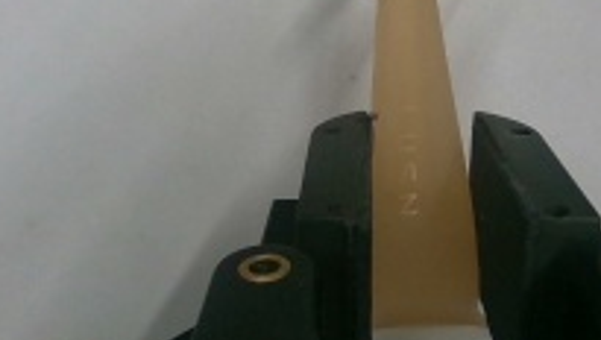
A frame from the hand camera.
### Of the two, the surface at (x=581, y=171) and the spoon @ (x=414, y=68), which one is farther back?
Of the surface at (x=581, y=171) and the spoon @ (x=414, y=68), the one sitting further away is the surface at (x=581, y=171).

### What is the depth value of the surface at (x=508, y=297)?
Measured from the camera, the surface at (x=508, y=297) is 0.073 m away.

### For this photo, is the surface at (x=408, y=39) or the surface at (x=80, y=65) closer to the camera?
Comparing the surface at (x=408, y=39) and the surface at (x=80, y=65), the smaller distance from the camera belongs to the surface at (x=408, y=39).

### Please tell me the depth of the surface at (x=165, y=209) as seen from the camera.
The surface at (x=165, y=209) lies at roughly 0.130 m from the camera.

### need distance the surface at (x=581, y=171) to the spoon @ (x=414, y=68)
In the real scene, the surface at (x=581, y=171) and the spoon @ (x=414, y=68) are separated by 0.060 m, point to point.

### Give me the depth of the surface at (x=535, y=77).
In camera coordinates, the surface at (x=535, y=77) has a depth of 0.143 m.

